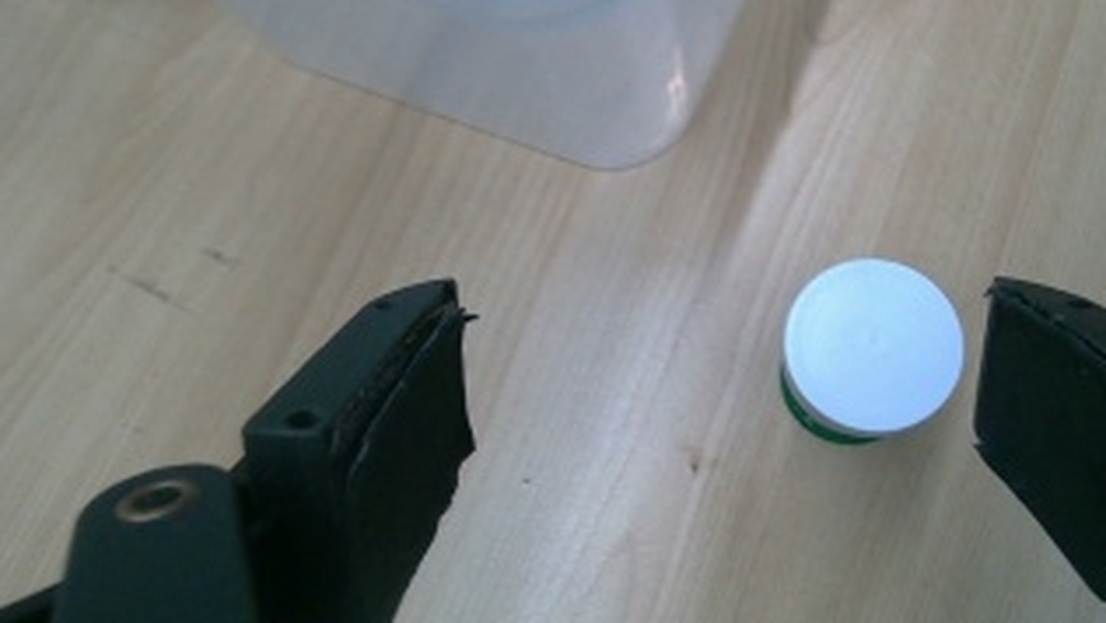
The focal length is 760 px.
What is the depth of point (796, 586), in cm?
20.8
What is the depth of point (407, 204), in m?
0.257
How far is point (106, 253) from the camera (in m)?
0.270
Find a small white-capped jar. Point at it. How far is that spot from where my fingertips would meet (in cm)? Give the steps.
Where the fingertips would meet: pixel (713, 327), depth ≈ 11.2 cm
Small white-capped jar: pixel (873, 348), depth ≈ 17.0 cm
Ahead = object depth − fingertip depth = 17.0 − 11.2 = 5.8 cm
Right of the fingertips ≈ 4.1 cm
Down from the fingertips ≈ 0.8 cm
Total distance = √(ahead² + right² + down²) = √(5.8² + 4.1² + 0.8²) = 7.1 cm
